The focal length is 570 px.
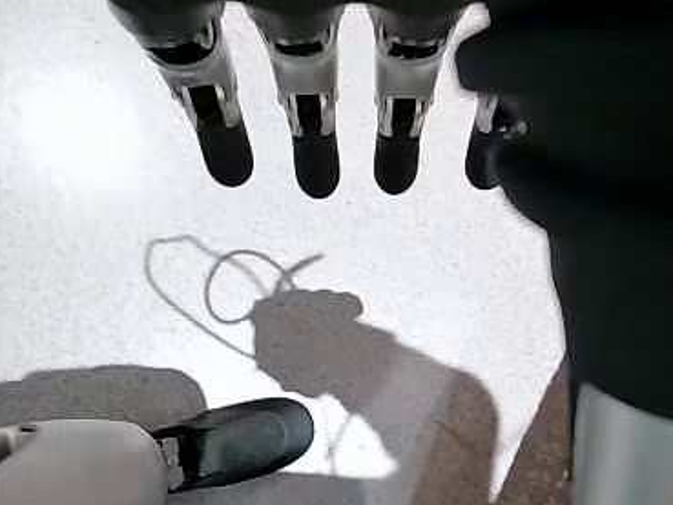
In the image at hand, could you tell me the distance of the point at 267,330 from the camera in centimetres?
52.3

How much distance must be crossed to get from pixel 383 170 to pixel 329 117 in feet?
0.087

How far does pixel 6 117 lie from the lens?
0.534 metres

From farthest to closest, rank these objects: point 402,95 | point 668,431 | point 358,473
1. point 358,473
2. point 402,95
3. point 668,431

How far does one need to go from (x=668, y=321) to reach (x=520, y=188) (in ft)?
0.072

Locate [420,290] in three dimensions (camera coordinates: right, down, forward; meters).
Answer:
(0.079, 0.037, 0.542)

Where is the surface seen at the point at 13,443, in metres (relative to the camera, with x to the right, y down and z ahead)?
(-0.135, 0.080, 0.228)

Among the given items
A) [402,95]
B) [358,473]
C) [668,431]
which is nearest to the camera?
[668,431]

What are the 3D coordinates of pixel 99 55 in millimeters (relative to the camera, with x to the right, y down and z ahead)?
(-220, -179, 561)

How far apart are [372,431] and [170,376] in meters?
0.192

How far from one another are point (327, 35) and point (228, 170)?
1.88 inches

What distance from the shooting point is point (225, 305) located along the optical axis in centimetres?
52.4

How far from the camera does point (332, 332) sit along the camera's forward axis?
20.78 inches

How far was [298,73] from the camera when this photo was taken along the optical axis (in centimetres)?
16.6

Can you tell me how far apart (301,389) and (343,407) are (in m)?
0.043

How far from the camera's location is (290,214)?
55.0cm

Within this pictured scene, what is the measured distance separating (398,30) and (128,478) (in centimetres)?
23.5

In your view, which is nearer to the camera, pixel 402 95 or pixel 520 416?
pixel 402 95

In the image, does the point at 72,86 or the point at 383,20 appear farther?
the point at 72,86

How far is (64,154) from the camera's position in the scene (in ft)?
1.750

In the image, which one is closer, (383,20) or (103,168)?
(383,20)

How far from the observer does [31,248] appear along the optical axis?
1.666ft

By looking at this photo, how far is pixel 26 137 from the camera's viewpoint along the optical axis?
532mm
